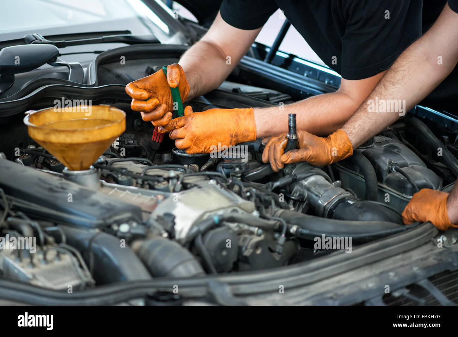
- I'd like the distance from the camera to the windshield wiper blade near x=92, y=40. Report lengths in millimeters. Reply in plain English.
- The depth is 1659 millimetres.
- Please give distance of the orange rubber glove near x=211, y=129 from the black rubber hose near x=339, y=227. Report lengths in millimeters. Reply in plain English.
- Best guess: 383 millimetres.
- dist the yellow funnel near x=76, y=132 to the engine cover near x=200, y=206? Report lengths in millimeters. Reply in plain English.
- My estimate is 227 millimetres.
